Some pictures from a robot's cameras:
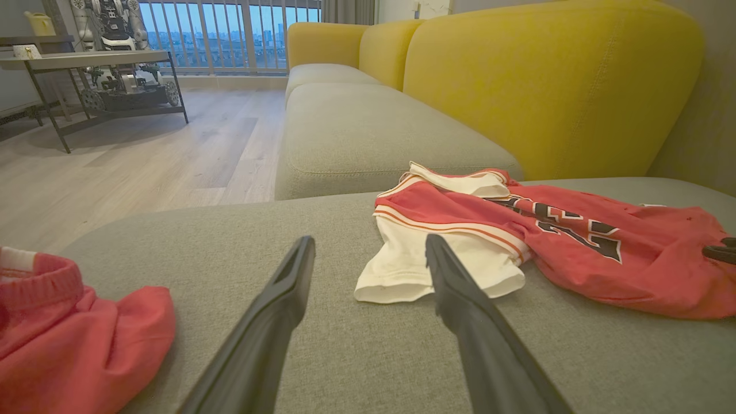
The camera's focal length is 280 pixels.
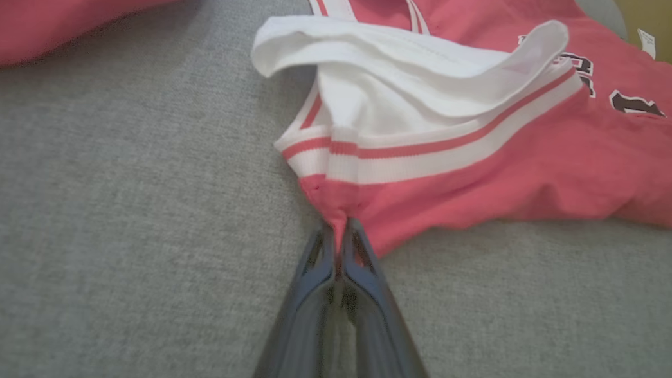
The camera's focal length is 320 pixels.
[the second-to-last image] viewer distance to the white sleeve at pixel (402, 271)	0.23 m
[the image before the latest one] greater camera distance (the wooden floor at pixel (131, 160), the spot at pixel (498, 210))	The wooden floor at pixel (131, 160)
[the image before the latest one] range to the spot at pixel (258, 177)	1.27 m
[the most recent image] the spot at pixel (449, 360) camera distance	0.10 m
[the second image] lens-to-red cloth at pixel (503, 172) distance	0.13 m
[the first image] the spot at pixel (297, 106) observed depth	0.98 m
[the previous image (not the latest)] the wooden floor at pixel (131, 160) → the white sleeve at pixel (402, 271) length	1.72 m
